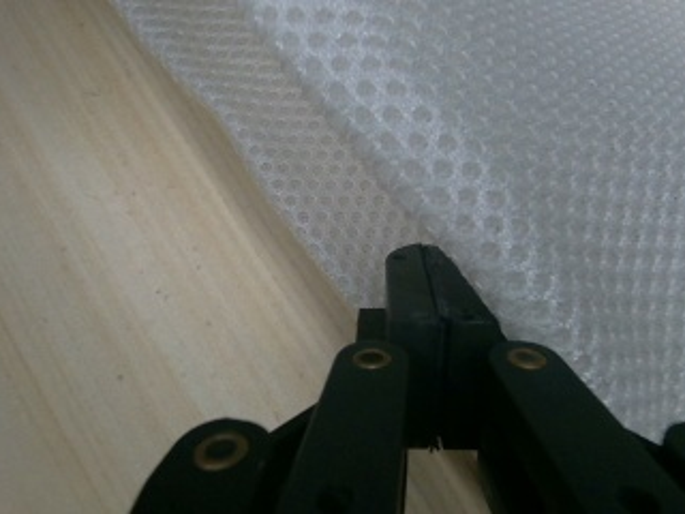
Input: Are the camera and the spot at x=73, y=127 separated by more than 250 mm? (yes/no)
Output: no
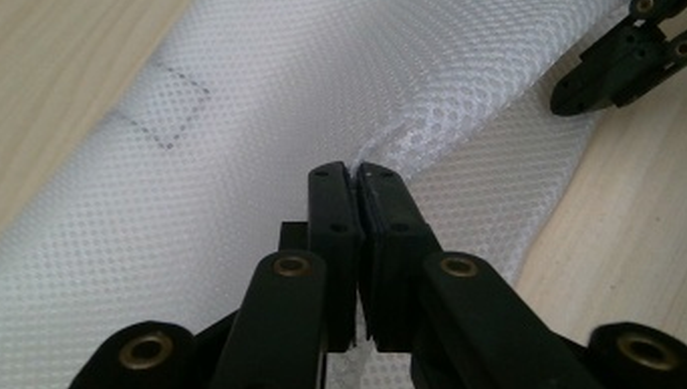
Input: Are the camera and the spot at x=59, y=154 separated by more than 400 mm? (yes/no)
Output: no
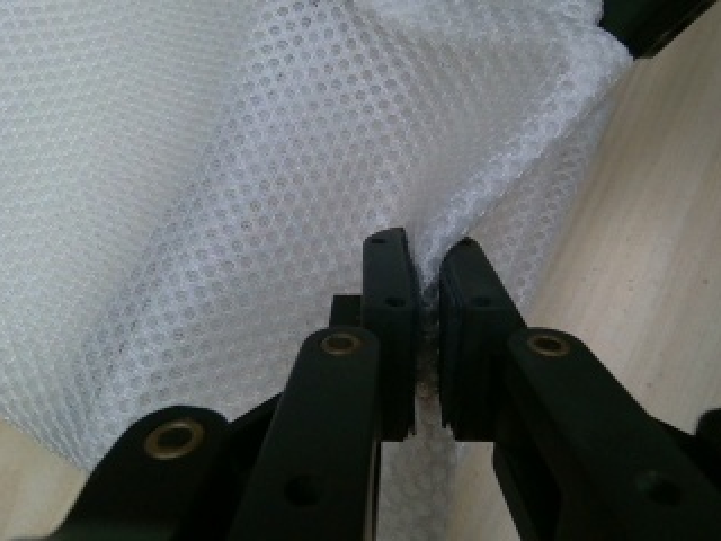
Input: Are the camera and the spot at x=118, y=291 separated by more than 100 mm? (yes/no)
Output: yes
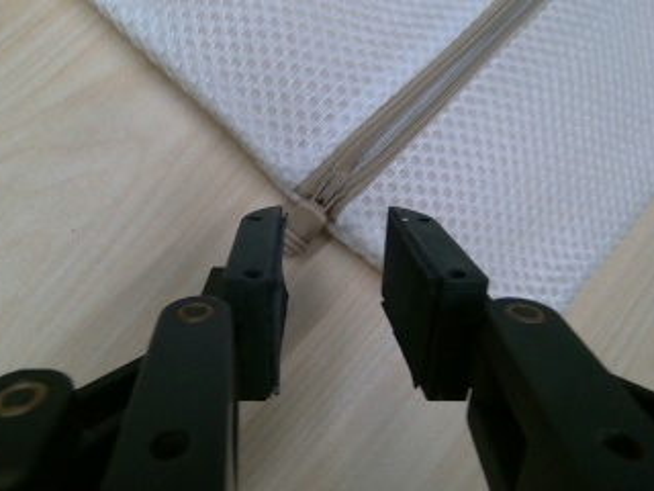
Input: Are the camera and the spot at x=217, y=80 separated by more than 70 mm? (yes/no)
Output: yes
